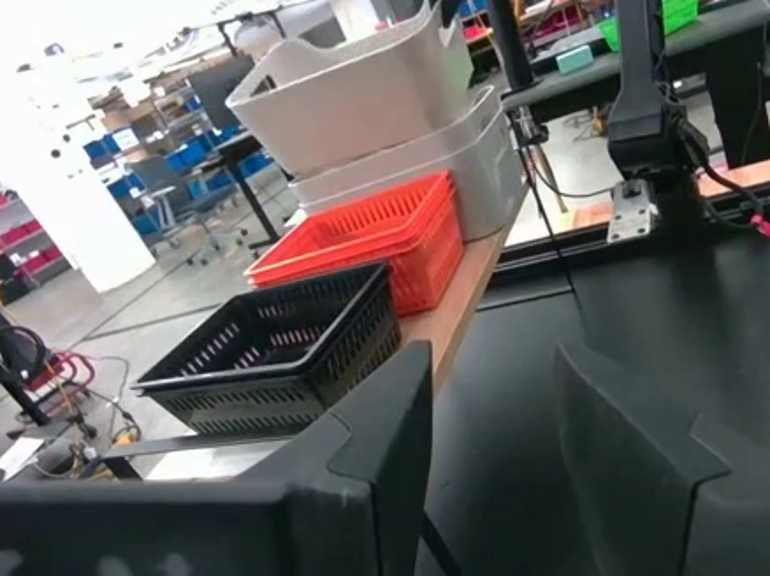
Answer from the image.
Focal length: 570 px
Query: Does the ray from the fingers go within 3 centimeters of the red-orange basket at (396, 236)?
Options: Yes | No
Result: No
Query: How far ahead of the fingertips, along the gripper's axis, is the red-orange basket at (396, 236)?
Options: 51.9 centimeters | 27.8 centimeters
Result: 27.8 centimeters
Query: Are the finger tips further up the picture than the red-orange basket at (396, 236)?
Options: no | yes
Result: no
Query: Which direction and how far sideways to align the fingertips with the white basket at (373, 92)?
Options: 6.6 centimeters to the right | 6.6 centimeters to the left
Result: 6.6 centimeters to the left
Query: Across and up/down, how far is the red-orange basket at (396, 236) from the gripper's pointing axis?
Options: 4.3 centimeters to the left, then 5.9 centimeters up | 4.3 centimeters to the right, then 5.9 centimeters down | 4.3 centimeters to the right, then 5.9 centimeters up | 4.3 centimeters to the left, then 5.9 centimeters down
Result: 4.3 centimeters to the left, then 5.9 centimeters down
